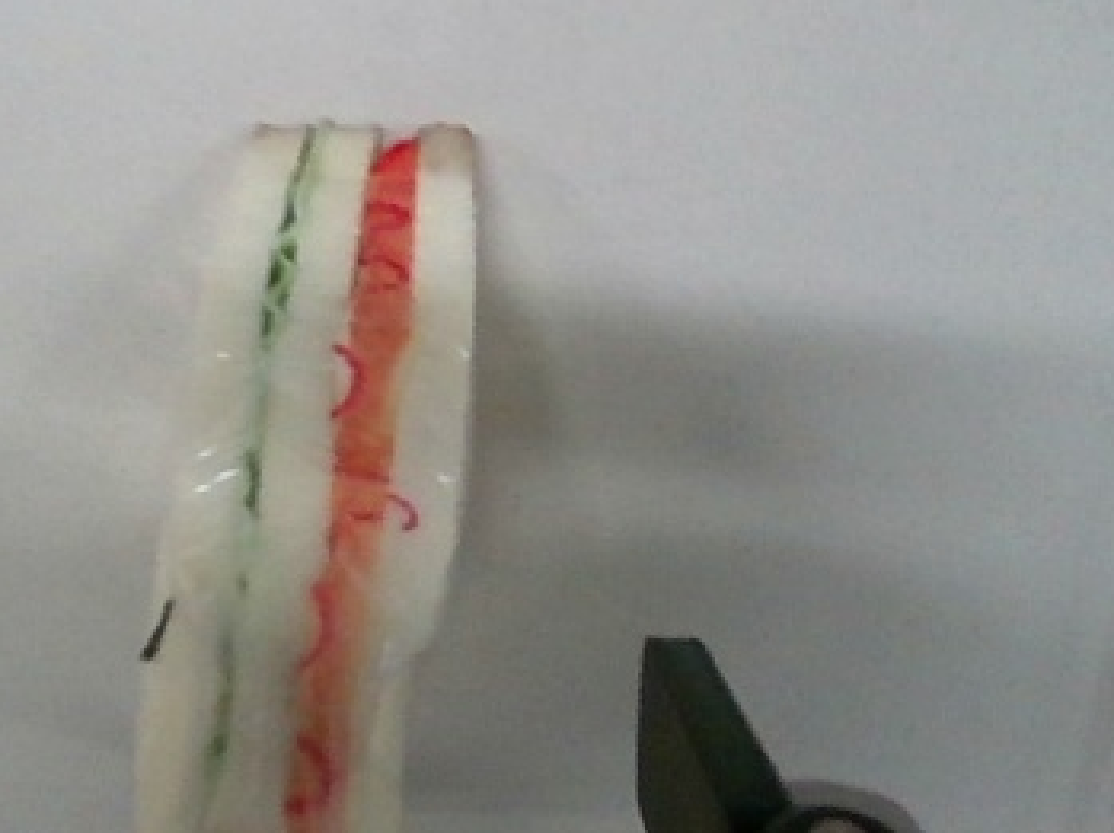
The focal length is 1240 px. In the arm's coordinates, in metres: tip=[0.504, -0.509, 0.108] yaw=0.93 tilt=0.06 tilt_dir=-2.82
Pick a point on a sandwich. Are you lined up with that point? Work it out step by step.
Sandwich: pixel (317, 518)
Spot straight below the gripper: (314, 546)
Gap right in the image ≈ 0.000 m
Gap up in the image ≈ 0.004 m
Image right, in the arm's axes = (cos(yaw), sin(yaw)) = (cos(0.93), sin(0.93)) = (0.598, 0.802)
Image up, in the arm's axes = (-sin(yaw), cos(yaw)) = (-0.802, 0.598)
Move = gap right · image right + gap up · image up = 0.000 · (0.598, 0.802) + 0.004 · (-0.802, 0.598) = (-0.003, 0.002) m
New position = tip + move = (0.504, -0.509) + (-0.003, 0.002) = (0.501, -0.507) m
Distance to move = √((-0.003)² + 0.002²) = 0.004 m
Lined up (within 0.02 m)? 0.004 < 0.02, so yes
